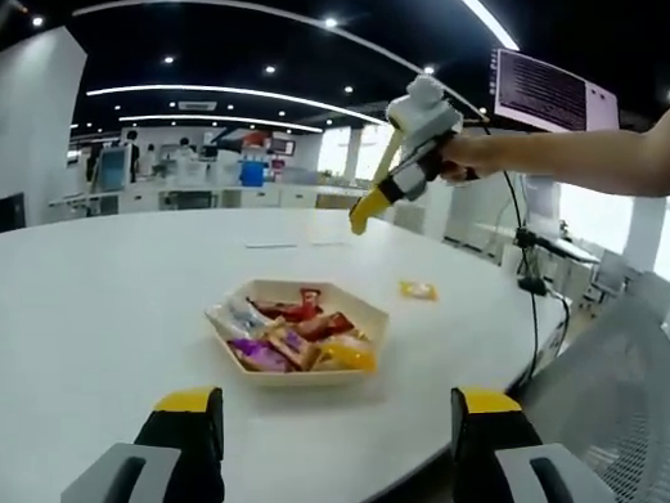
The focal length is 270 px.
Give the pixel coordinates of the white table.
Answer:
(70, 295)

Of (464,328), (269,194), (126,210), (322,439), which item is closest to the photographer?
(322,439)

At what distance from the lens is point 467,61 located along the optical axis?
2.55m

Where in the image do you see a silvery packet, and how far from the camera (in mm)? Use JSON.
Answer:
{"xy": [233, 313], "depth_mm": 298}

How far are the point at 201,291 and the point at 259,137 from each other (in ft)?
19.40

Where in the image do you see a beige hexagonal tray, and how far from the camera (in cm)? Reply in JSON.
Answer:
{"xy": [301, 380], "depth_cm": 21.7}

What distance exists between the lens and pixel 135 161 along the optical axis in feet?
11.16

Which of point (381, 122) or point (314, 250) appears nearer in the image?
point (314, 250)

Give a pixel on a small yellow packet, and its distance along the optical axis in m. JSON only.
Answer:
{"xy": [419, 292], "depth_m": 0.488}

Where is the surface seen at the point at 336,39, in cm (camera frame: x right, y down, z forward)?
(1.0, -278.5, 275.3)

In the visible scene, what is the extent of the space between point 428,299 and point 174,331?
42.1cm

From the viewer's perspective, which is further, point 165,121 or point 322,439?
point 165,121

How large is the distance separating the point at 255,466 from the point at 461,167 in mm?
380

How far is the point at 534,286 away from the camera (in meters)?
0.60

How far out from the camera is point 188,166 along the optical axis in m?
2.09

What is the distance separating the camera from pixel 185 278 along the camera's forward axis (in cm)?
42.1

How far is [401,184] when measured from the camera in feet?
0.95

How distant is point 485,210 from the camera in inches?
172.19

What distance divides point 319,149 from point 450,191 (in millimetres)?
2804

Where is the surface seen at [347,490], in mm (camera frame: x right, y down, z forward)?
(9, 162, 132)

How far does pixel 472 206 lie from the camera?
4.59 metres

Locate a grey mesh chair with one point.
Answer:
(634, 398)
